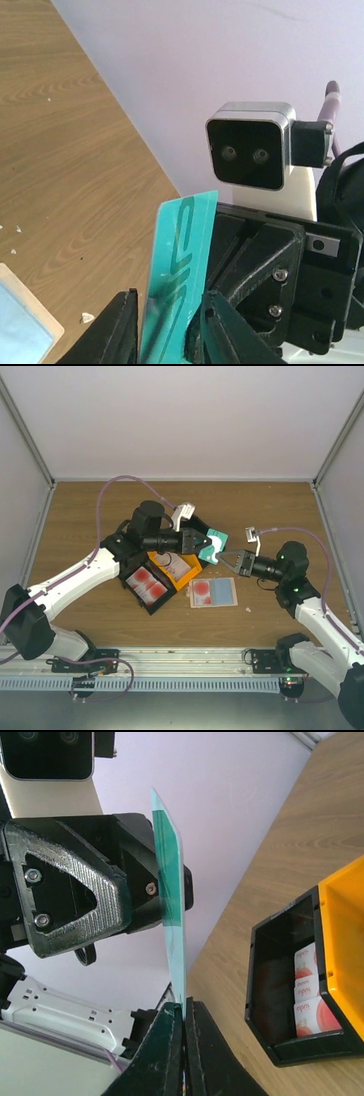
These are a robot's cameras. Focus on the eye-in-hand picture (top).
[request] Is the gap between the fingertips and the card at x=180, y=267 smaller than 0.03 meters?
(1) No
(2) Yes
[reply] 2
